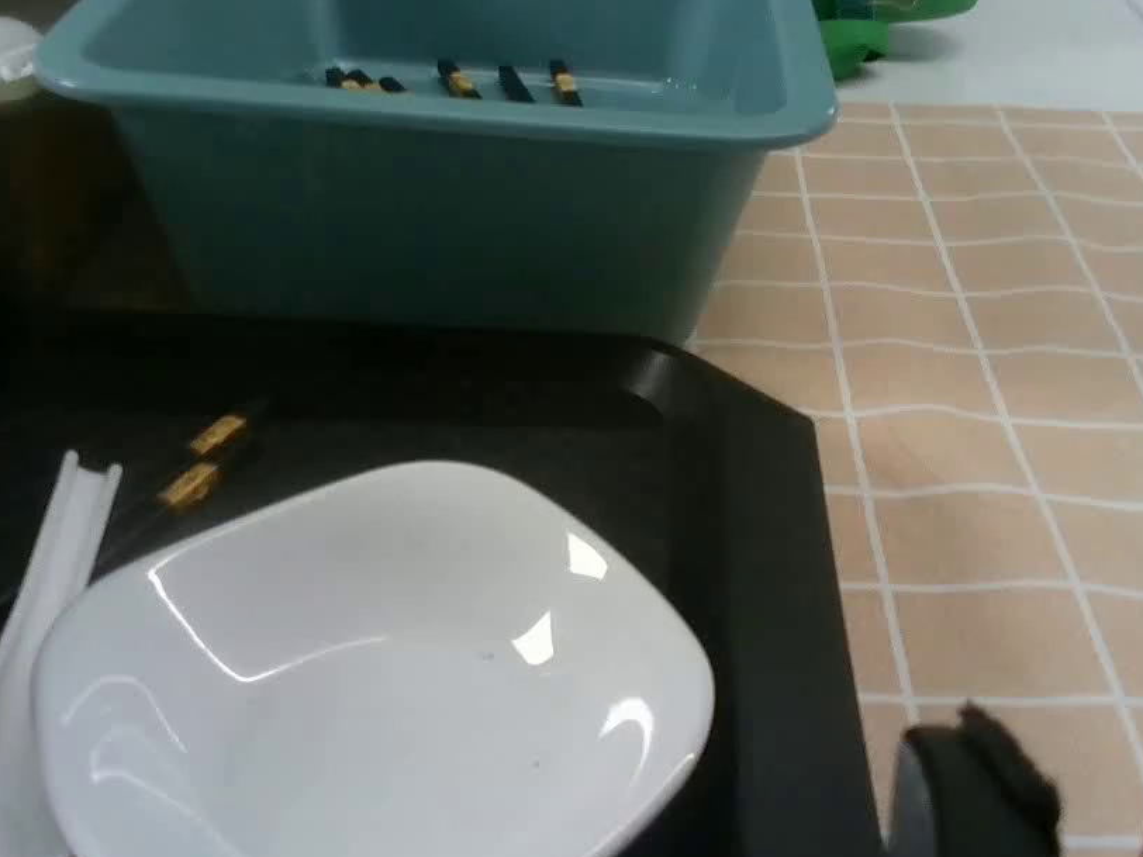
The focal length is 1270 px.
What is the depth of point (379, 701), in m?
0.286
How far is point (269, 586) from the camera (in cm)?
29.6
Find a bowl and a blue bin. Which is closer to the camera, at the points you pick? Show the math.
Bowl: at (376, 690), depth ≈ 28.9 cm
Blue bin: at (356, 204), depth ≈ 37.4 cm
Depths: 28.9 < 37.4
Closer: bowl
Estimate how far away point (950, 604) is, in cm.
32.5
